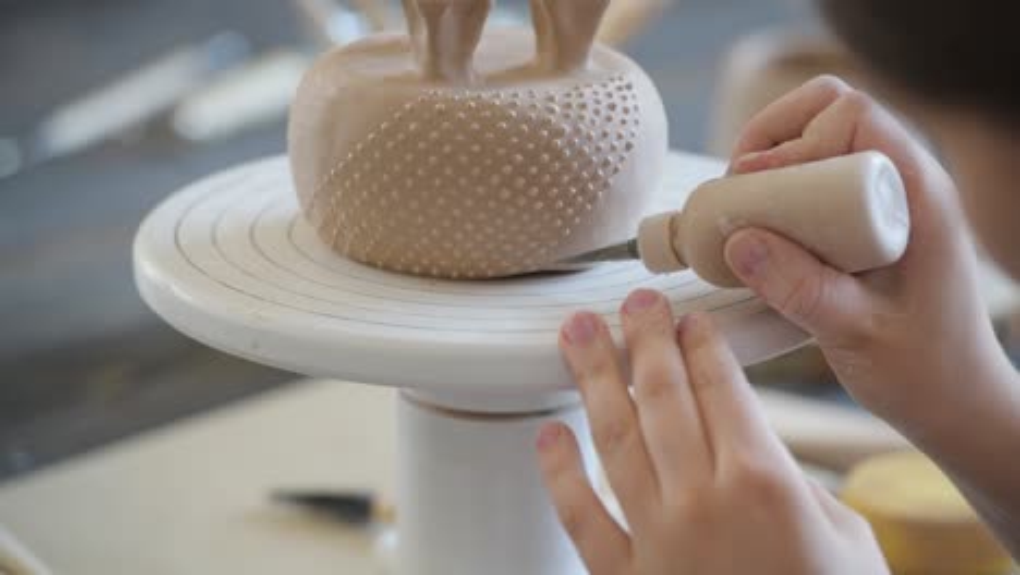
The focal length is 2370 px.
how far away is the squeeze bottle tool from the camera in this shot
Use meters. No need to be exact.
It's roughly 0.82 m from the lens.
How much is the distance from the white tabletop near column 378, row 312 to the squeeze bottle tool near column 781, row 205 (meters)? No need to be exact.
I get 0.15 m.
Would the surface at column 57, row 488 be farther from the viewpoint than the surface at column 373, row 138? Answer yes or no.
yes
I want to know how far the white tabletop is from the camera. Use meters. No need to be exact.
I'd say 0.86 m.
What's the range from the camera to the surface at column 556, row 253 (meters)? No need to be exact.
About 0.89 m.
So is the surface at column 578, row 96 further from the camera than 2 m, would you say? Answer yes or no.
no
